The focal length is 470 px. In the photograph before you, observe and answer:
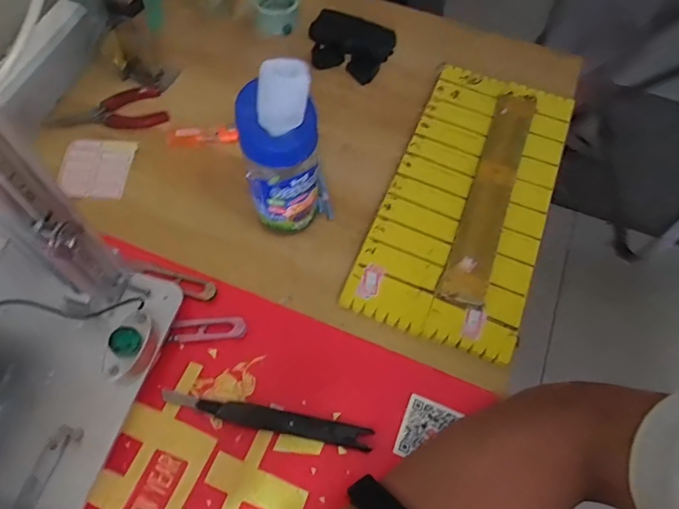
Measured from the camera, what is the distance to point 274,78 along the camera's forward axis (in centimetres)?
32.7

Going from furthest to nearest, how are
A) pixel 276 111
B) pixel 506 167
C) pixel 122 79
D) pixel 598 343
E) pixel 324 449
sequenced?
1. pixel 598 343
2. pixel 122 79
3. pixel 506 167
4. pixel 324 449
5. pixel 276 111

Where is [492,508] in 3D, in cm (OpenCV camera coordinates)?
(10.5, 17.4, 32.5)

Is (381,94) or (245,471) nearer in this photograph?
(245,471)

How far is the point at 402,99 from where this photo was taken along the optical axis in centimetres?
59.6

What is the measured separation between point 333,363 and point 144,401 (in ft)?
0.53

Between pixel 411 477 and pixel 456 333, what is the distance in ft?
0.48

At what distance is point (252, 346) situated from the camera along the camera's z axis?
1.392 ft

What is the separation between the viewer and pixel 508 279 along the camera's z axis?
1.500ft

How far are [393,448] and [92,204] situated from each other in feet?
1.24

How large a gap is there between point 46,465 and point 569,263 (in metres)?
1.29

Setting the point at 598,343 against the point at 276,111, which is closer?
the point at 276,111

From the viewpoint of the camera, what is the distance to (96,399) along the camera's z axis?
1.234 ft

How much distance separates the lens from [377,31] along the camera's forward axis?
2.005 ft

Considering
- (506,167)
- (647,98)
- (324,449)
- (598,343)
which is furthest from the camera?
(647,98)

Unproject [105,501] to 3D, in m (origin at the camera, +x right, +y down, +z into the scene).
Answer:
(-0.178, 0.188, 0.363)

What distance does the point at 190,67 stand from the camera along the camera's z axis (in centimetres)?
59.0

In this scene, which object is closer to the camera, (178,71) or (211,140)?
(211,140)

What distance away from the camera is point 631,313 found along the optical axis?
126.8cm

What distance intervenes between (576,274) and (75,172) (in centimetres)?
121.9

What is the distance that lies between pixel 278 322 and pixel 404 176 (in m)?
0.21

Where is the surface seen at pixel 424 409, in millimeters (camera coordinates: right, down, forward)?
(74, 134, 408)

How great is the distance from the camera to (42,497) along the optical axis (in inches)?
13.55
